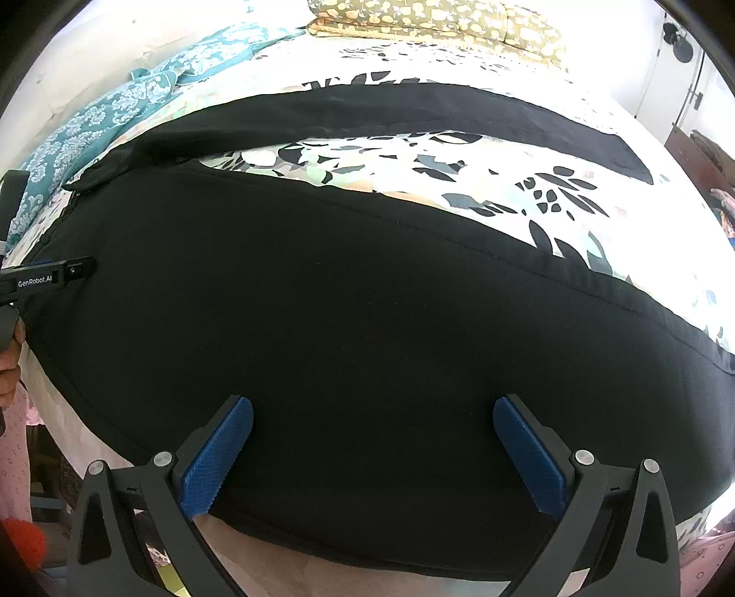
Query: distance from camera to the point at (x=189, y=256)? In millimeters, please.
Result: Measured from the camera, the point at (x=189, y=256) is 138 mm away.
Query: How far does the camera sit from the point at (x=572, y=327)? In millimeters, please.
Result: The point at (x=572, y=327) has a depth from the camera of 116 mm.
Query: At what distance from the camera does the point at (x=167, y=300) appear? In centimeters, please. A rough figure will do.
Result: The distance between the lens and the point at (x=167, y=300) is 13 cm.
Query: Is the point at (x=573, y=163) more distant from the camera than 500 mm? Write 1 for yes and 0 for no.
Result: 0
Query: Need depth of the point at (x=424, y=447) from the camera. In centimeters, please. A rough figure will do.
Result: The point at (x=424, y=447) is at a depth of 9 cm.
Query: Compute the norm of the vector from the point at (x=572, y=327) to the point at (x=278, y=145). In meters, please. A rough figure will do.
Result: As the crow flies, the point at (x=572, y=327) to the point at (x=278, y=145) is 0.28 m.
